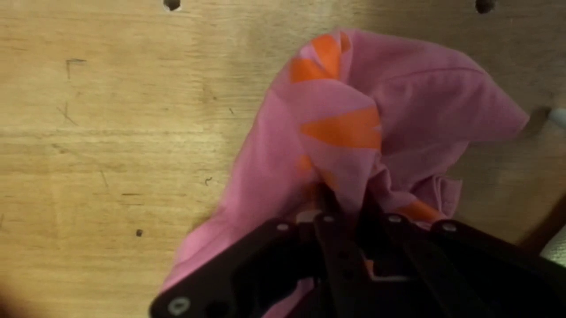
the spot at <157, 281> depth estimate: 20 centimetres
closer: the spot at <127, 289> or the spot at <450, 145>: the spot at <450, 145>
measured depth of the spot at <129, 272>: 20 centimetres
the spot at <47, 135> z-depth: 19 centimetres
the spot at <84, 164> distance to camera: 19 centimetres
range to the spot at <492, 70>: 16 centimetres
